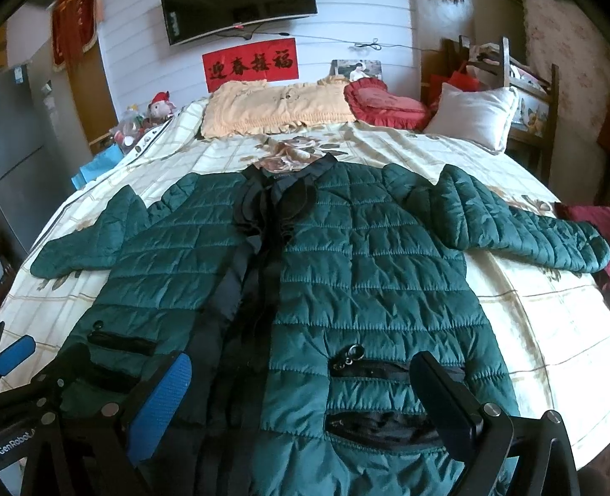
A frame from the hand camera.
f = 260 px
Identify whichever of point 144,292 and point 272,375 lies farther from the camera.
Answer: point 144,292
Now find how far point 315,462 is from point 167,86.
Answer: roughly 1637 millimeters
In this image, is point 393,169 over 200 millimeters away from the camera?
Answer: yes
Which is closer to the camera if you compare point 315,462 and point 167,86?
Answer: point 315,462
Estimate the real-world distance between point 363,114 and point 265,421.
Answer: roughly 1080 millimeters
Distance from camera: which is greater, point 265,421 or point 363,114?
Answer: point 363,114
